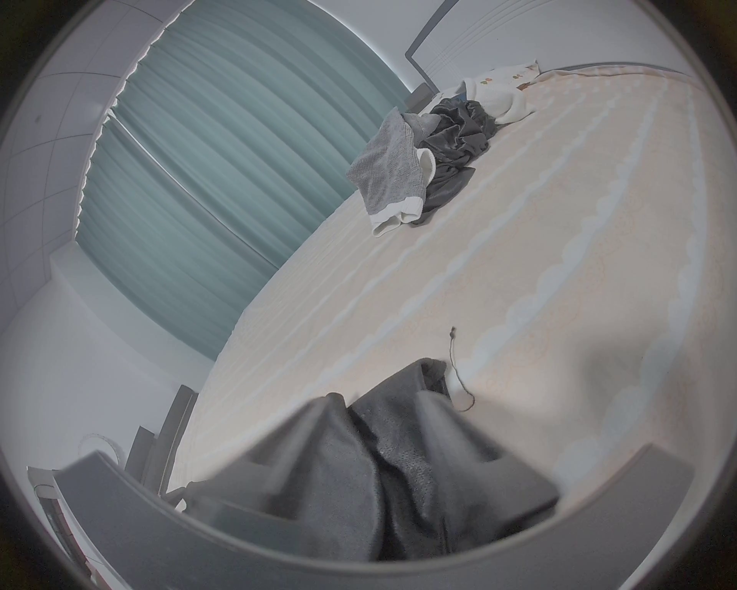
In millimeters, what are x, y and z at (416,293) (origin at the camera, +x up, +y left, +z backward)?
(2, -44, -178)

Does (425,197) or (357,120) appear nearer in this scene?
(425,197)

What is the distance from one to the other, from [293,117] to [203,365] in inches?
104.57

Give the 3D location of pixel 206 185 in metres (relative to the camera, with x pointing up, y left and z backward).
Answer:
(0.834, 1.229, -1.128)

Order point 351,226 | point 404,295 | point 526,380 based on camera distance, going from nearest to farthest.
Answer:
point 526,380 < point 404,295 < point 351,226

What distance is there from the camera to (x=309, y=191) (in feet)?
4.334

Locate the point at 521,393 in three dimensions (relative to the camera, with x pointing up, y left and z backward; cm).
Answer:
(-4.8, -7.5, -7.6)

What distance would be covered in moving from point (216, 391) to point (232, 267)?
1308mm

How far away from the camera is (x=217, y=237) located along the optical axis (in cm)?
135.6

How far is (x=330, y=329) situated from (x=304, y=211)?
1400 millimetres

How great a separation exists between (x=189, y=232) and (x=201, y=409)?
146.1 centimetres

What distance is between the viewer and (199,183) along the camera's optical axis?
110.4cm

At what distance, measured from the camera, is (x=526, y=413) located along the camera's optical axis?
69 mm

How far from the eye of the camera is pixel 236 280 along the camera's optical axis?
1.584m

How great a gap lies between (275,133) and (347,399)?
162.4 cm

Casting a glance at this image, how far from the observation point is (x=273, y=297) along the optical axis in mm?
718

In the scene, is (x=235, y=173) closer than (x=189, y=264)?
Yes

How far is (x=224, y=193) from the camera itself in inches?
47.14

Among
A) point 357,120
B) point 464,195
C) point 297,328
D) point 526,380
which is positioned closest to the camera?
point 526,380

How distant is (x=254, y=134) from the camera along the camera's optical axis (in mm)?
1028

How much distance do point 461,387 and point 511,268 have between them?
3.47 inches

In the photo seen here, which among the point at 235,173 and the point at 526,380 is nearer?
the point at 526,380

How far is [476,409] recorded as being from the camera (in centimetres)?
8.8
